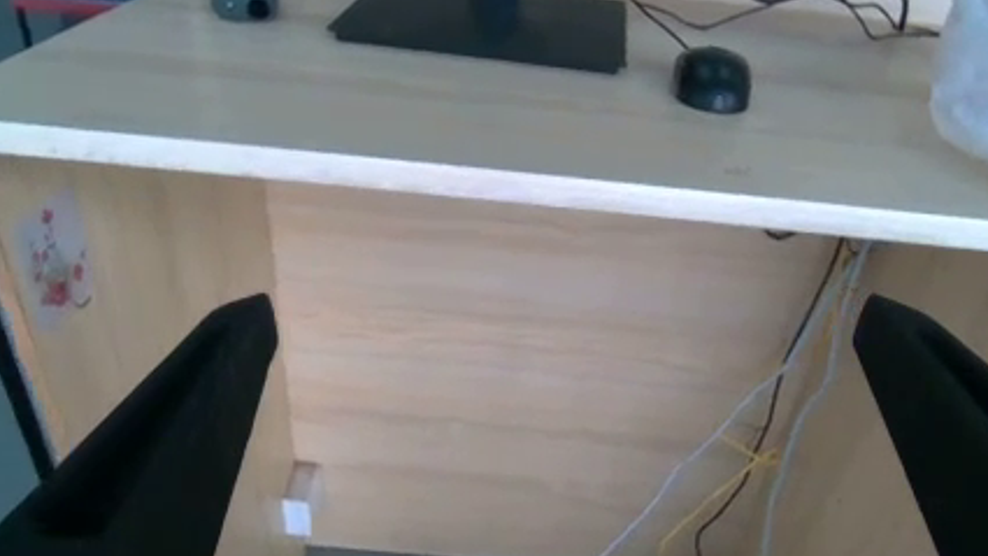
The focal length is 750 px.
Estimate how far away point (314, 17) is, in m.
0.551
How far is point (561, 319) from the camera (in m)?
0.931
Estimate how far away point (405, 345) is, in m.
0.959
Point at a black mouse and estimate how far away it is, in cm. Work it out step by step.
Position in the image: (710, 80)
Edges: (673, 80), (749, 80)
Size in pixels = 749 - 673 = 76 px
Physical size: about 4.8 cm
Distance from the camera = focal length * physical size / size in pixels = 750 * 4.8 / 76 = 47.4 cm
